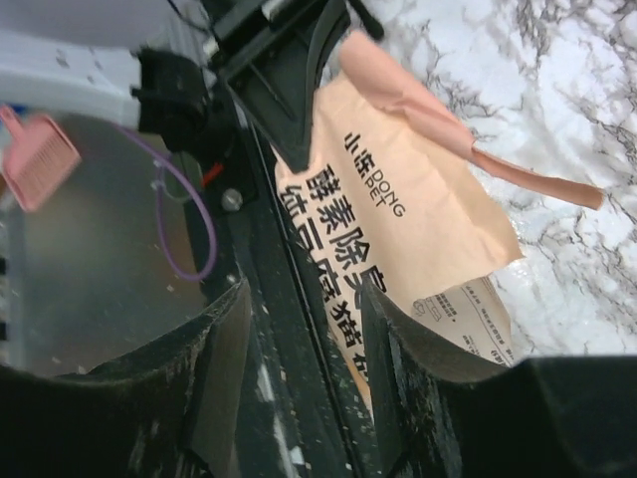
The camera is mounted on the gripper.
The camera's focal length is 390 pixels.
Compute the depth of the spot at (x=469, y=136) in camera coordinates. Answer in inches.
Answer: 7.9
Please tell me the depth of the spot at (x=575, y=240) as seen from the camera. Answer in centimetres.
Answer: 33.9
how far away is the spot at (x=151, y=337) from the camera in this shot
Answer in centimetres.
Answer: 50.1
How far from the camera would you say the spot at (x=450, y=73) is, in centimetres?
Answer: 42.3
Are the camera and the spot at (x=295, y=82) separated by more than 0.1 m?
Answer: yep
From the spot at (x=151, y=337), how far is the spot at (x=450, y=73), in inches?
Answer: 18.8
